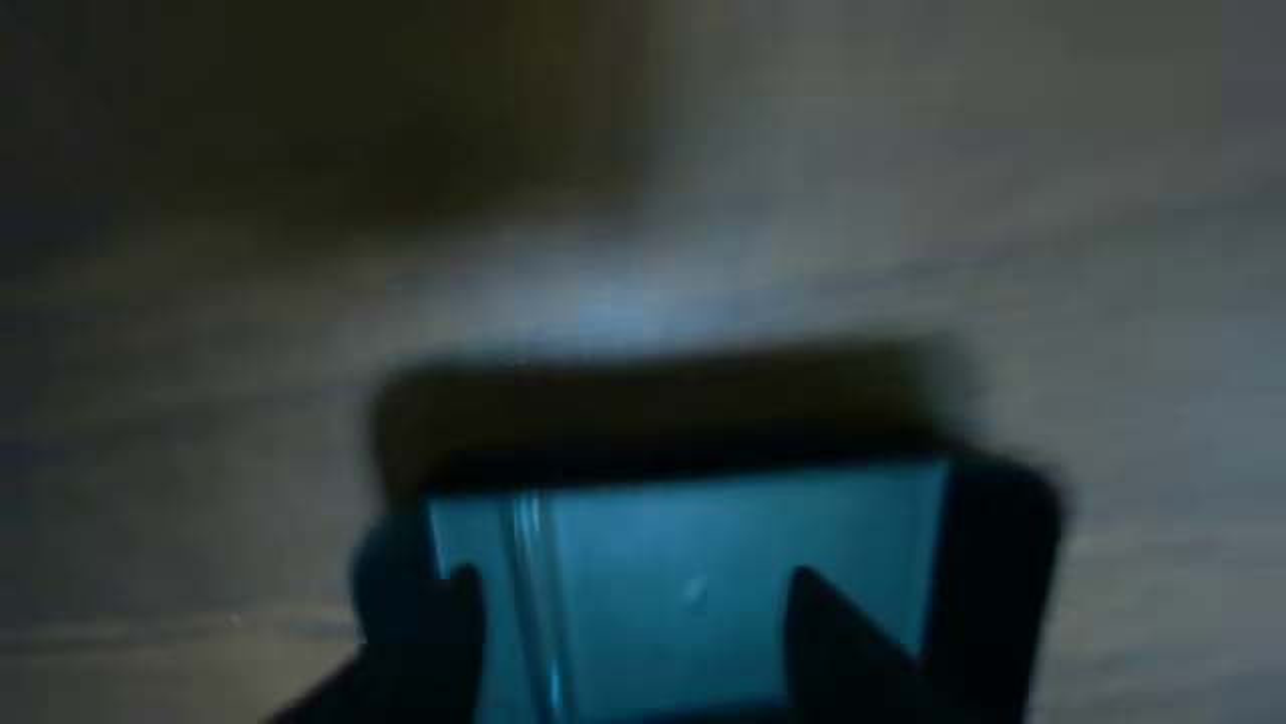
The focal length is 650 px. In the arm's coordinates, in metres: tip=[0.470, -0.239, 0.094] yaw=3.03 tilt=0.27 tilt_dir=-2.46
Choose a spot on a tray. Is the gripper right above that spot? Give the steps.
Tray: at (764, 544)
Where the gripper would land: (588, 392)
Error right in the picture ≈ 0.055 m
Error up in the picture ≈ -0.054 m
Picture right, in the arm's axes = (cos(yaw), sin(yaw)) = (cos(3.03), sin(3.03)) = (-0.994, 0.111)
Picture up, in the arm's axes = (-sin(yaw), cos(yaw)) = (-0.111, -0.994)
Move = error right · picture right + error up · picture up = 0.055 · (-0.994, 0.111) + (-0.054) · (-0.111, -0.994) = (-0.049, 0.060) m
Target = tip + move = (0.470, -0.239) + (-0.049, 0.060) = (0.421, -0.179) m
Length of the move = √((-0.049)² + 0.060²) = 0.077 m
Lined up (within 0.02 m)? 0.077 ≥ 0.02, so no
